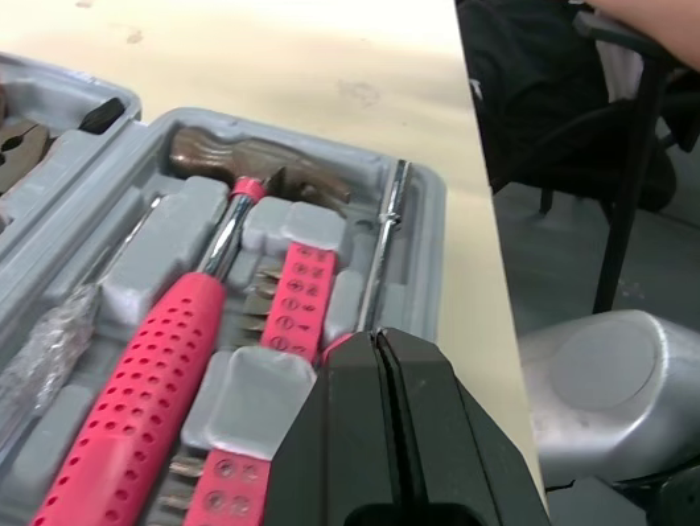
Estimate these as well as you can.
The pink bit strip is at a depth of 16 centimeters.
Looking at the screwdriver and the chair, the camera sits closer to the screwdriver.
